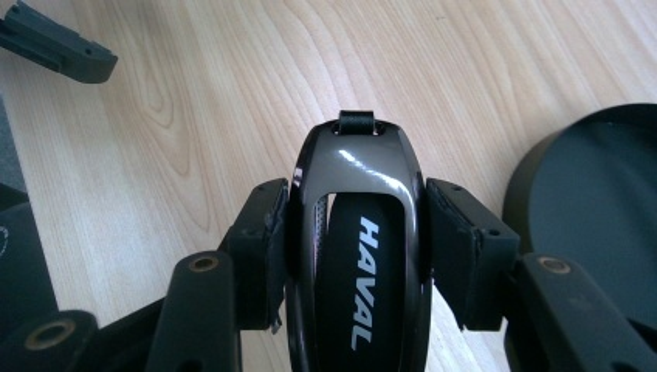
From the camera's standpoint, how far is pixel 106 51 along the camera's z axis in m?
0.159

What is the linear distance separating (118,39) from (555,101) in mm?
314

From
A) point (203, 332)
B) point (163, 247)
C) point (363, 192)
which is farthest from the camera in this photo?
point (163, 247)

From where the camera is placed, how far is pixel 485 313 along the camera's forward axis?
0.072m

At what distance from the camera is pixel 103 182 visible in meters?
0.220

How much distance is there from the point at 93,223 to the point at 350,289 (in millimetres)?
204

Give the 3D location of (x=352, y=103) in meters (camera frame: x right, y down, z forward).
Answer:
(0.017, -0.057, 0.232)

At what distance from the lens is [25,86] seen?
0.234 m

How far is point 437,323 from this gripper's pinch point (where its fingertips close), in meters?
0.133

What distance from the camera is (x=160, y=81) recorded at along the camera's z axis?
235 mm

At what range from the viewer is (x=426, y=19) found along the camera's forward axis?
0.246 m

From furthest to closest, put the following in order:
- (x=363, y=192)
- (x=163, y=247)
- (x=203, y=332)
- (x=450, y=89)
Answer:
(x=450, y=89), (x=163, y=247), (x=363, y=192), (x=203, y=332)

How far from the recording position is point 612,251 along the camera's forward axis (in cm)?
21.4

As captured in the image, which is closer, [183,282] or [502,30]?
[183,282]

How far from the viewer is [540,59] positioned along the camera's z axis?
24.1 centimetres

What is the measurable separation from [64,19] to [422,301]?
1.013 feet

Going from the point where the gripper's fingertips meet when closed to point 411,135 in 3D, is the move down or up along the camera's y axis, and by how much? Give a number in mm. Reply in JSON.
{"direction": "up", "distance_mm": 40}

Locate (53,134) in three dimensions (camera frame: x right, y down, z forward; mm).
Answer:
(-187, -35, 227)

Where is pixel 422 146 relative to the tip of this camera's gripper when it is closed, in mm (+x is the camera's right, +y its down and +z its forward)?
(55, -33, 114)

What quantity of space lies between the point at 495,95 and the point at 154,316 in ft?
0.801

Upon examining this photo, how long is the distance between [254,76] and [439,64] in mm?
131

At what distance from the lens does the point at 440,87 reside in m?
0.235

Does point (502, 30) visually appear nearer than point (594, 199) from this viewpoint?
No

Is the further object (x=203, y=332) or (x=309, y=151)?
(x=309, y=151)

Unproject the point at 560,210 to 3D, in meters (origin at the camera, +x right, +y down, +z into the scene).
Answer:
(0.152, 0.016, 0.219)

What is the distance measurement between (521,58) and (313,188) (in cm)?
22.9

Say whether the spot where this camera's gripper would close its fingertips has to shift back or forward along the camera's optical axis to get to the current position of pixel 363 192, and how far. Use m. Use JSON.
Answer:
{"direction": "back", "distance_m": 0.025}
